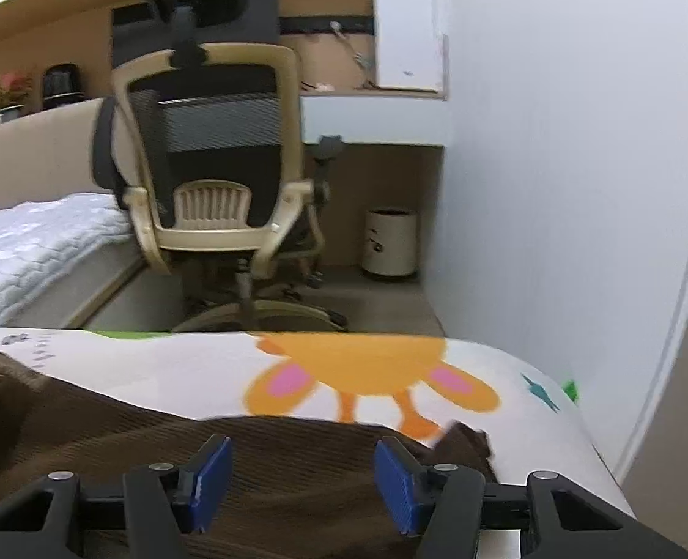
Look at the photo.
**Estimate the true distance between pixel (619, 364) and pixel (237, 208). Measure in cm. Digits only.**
89.0

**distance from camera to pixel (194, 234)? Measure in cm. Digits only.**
106.7

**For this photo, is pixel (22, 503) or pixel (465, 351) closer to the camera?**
pixel (22, 503)

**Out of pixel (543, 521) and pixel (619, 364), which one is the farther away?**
pixel (619, 364)

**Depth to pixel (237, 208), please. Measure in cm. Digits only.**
108.8

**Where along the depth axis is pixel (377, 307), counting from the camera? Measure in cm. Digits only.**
167.7

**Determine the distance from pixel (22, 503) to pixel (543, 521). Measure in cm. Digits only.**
9.9

